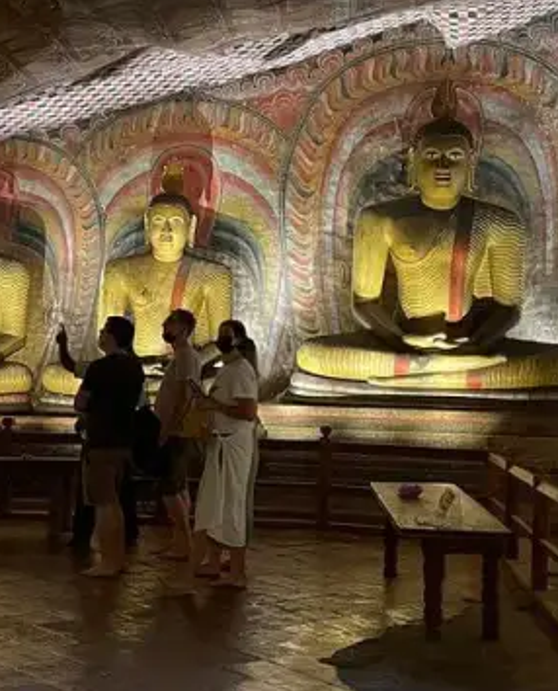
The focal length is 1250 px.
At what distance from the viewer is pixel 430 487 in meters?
6.22

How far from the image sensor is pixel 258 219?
11270mm

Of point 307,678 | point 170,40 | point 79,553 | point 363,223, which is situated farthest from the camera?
point 363,223

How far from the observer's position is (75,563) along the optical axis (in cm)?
659

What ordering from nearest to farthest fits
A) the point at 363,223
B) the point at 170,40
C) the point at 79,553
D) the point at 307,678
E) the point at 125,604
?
the point at 307,678 < the point at 125,604 < the point at 79,553 < the point at 170,40 < the point at 363,223

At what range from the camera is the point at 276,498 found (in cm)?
851

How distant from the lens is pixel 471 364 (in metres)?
9.49

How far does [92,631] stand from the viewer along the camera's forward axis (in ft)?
16.5

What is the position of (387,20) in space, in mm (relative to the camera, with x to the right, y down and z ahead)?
(889, -2668, 10202)

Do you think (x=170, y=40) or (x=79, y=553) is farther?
(x=170, y=40)

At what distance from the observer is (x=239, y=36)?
8.79m

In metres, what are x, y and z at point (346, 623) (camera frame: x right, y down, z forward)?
(0.28, 1.17, 5.32)

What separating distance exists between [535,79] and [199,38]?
11.6ft

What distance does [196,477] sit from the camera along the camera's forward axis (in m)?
8.56

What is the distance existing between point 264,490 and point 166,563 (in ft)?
6.52

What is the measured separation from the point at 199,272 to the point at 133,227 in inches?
47.3

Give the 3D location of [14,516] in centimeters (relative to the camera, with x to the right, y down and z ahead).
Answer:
(-160, 103, 762)

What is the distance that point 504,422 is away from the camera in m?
8.97

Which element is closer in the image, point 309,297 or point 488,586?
point 488,586

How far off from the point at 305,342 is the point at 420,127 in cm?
219

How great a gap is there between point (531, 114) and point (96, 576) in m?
6.37

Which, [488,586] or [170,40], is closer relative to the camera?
[488,586]

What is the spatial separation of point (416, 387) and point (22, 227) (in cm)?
429
